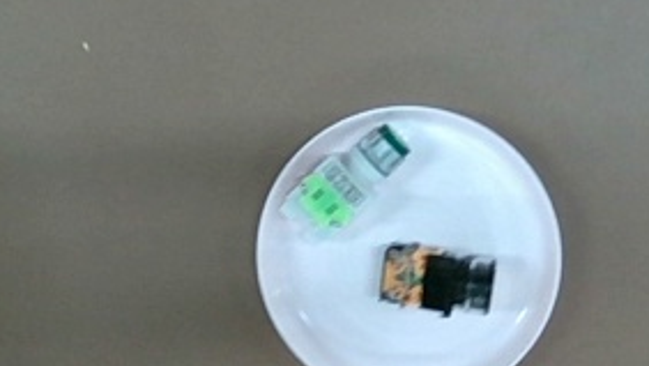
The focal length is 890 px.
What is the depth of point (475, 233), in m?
0.55
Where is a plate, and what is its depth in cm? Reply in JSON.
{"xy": [463, 192], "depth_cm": 54.5}
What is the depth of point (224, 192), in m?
0.56
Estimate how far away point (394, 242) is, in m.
0.56
